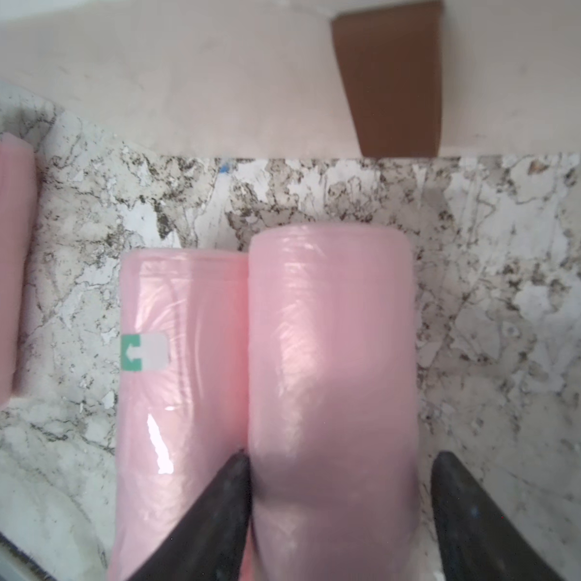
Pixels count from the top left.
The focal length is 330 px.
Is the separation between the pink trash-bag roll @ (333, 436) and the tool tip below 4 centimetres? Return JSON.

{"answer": true}

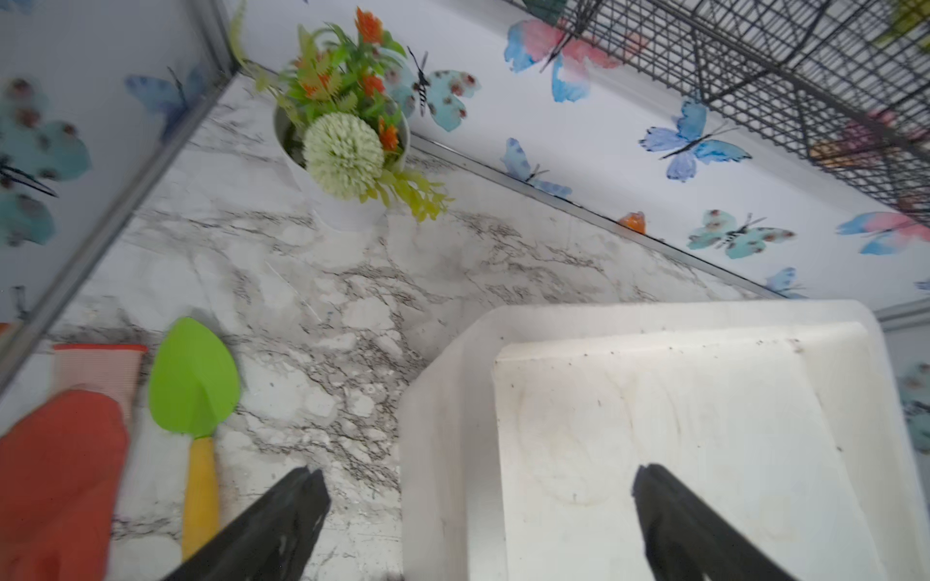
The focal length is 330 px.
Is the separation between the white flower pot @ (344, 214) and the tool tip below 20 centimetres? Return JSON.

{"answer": false}

